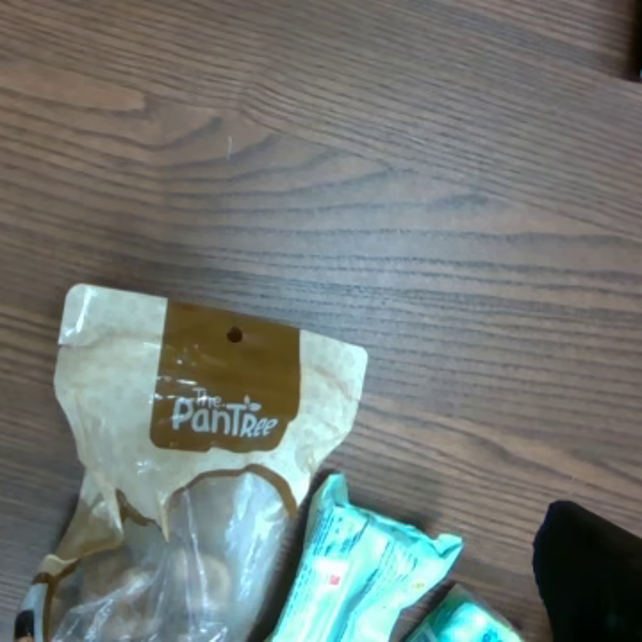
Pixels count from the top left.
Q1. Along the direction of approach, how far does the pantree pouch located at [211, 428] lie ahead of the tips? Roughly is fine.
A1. 13 centimetres

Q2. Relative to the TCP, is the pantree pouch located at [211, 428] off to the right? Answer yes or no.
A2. no

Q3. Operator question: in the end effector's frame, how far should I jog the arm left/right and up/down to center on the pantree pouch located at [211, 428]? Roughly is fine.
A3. left by 2 centimetres / down by 8 centimetres

